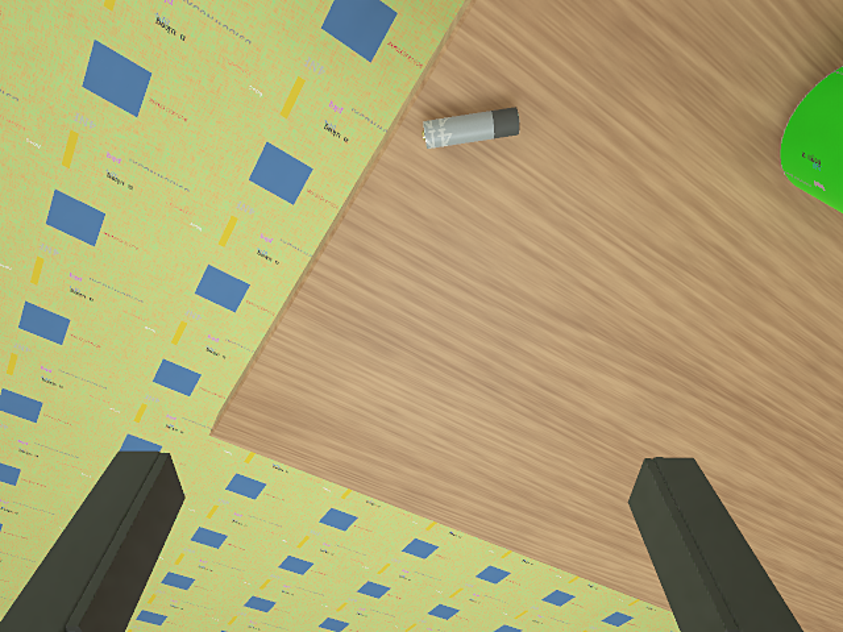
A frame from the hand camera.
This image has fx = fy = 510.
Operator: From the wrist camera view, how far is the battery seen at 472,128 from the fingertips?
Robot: 0.208 meters
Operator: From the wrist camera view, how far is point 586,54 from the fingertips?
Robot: 0.243 meters
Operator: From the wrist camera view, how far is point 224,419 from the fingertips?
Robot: 0.334 meters
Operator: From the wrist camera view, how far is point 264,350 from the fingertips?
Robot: 0.278 meters
